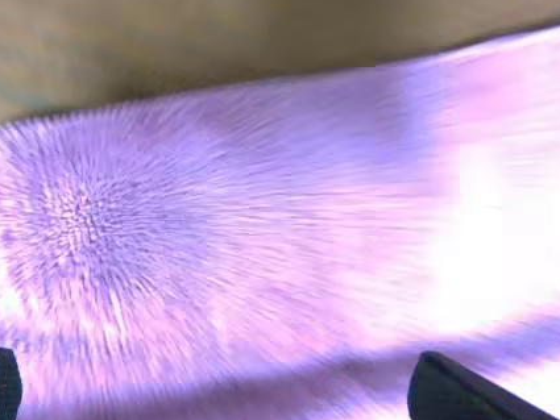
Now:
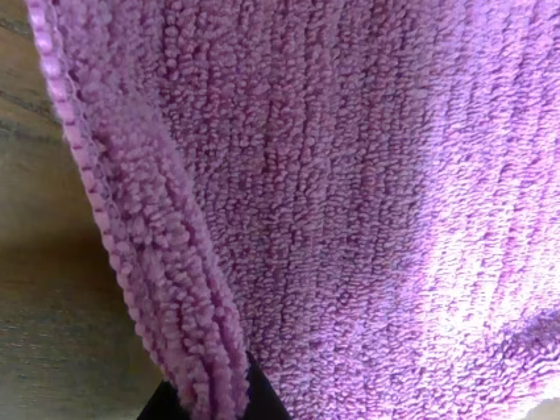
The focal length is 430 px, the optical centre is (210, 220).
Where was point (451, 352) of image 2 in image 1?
out of view
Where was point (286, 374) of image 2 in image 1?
out of view
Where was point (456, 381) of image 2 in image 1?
out of view
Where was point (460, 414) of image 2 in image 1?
out of view
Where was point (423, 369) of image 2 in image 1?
out of view
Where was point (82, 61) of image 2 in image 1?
out of view
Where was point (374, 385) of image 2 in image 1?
out of view
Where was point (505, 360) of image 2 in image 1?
out of view
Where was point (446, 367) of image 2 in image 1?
out of view
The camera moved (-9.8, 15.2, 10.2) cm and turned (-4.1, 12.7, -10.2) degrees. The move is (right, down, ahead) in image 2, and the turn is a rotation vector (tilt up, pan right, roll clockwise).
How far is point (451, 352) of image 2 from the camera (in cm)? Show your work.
Same point in image 1: out of view, so can't triangulate
Estimated depth ≈ 12.3 cm
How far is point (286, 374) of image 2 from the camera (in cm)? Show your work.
Same point in image 1: out of view, so can't triangulate
Estimated depth ≈ 10.5 cm
